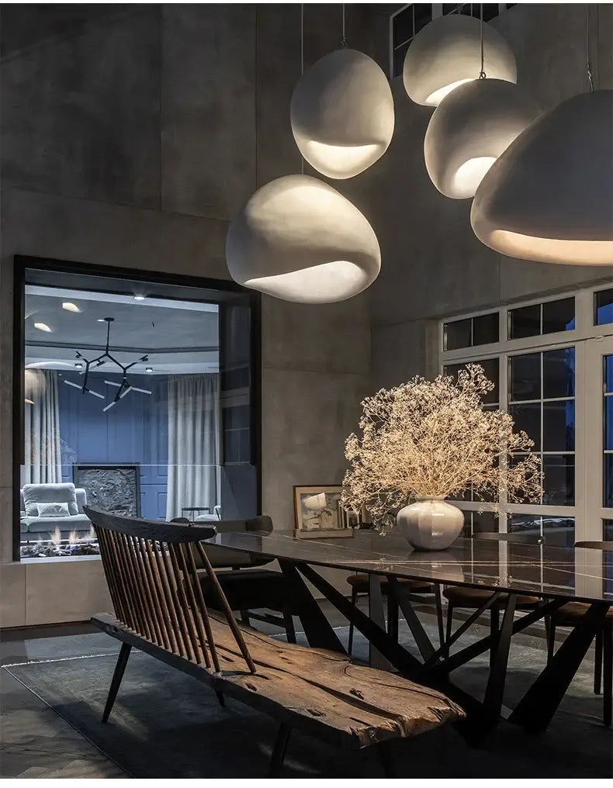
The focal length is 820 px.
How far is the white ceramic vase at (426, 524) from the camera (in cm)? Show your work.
Opposite edges: (396, 524), (464, 524)
True span ≈ 29.4 cm
Apparent span = 464 - 396 = 68 px
Distance = focal length · true span / apparent span = 820 · 29.4 / 68 = 354.5 cm
